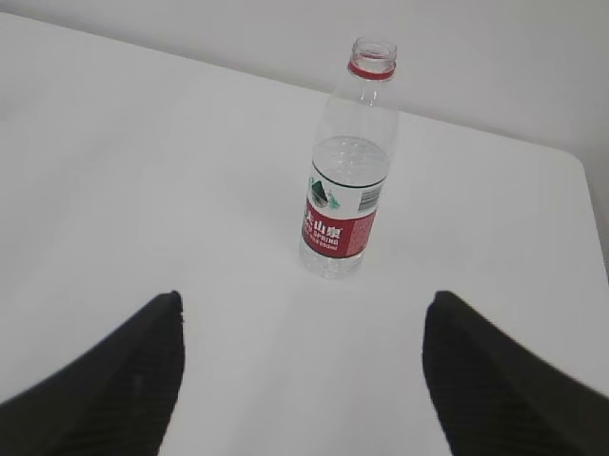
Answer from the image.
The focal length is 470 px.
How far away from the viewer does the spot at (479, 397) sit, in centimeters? 8.9 centimeters.
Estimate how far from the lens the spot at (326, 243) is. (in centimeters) 40.9 centimeters.
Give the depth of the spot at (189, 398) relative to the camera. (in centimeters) 35.5 centimeters.
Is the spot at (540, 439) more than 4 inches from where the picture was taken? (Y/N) N.
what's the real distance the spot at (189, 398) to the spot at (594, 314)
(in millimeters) 376 millimeters.
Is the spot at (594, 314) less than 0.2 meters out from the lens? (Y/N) N.
